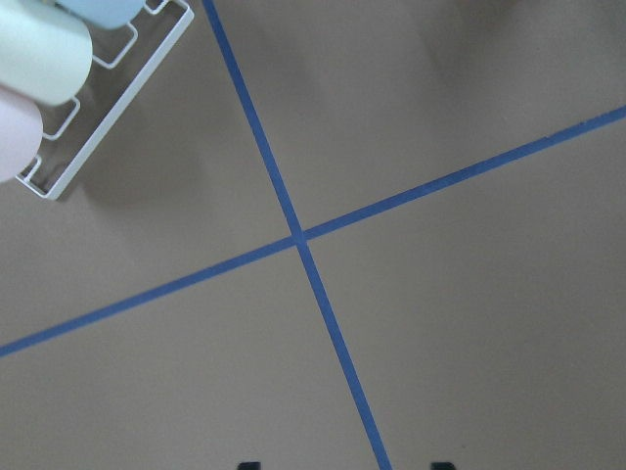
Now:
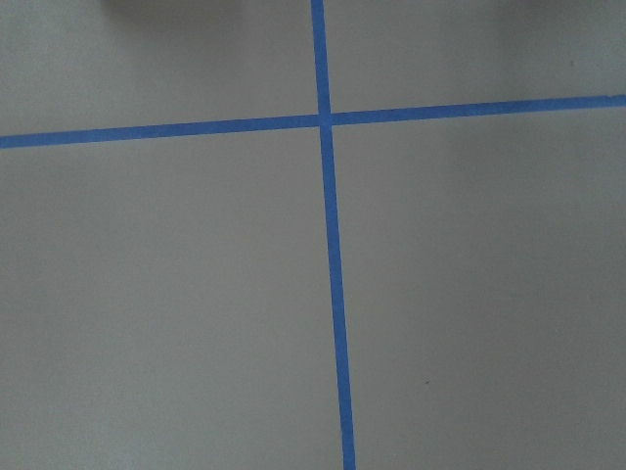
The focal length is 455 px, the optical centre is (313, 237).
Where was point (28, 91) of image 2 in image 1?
[49, 290]
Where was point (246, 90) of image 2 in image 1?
[226, 234]
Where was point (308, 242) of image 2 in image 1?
[316, 350]
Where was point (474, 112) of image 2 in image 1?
[428, 190]
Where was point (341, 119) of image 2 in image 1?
[313, 233]
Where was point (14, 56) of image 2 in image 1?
[30, 264]
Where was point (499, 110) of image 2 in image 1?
[450, 181]
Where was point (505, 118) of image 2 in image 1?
[457, 187]
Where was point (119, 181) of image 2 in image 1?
[141, 344]
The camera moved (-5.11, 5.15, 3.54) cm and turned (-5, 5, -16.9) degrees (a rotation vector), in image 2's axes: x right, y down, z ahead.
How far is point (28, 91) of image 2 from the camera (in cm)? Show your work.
In image 1: (49, 290)
Lens distortion: small
Corrected for the turn = (49, 290) rotated by (5, -5, 16.9) degrees = (-5, 163)
Disparity in y = 163 − 91 = 72 px
Pixels from centre = 163 − 237 = -74 px
Depth = (focal length × move down − pixels from centre × move ahead) ÷ disparity = (455 × 5.15 − (-74) × 3.54) ÷ 72 = (2343.25 − (-261.96)) ÷ 72 = 2605.21 ÷ 72 = 36.2 cm
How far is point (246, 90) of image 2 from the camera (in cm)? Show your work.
In image 1: (226, 234)
Lens distortion: small
Corrected for the turn = (226, 234) rotated by (5, -5, 16.9) degrees = (195, 162)
Disparity in y = 162 − 90 = 72 px
Pixels from centre = 162 − 237 = -75 px
Depth = (focal length × move down − pixels from centre × move ahead) ÷ disparity = (455 × 5.15 − (-75) × 3.54) ÷ 72 = (2343.25 − (-265.5)) ÷ 72 = 2608.75 ÷ 72 = 36.2 cm
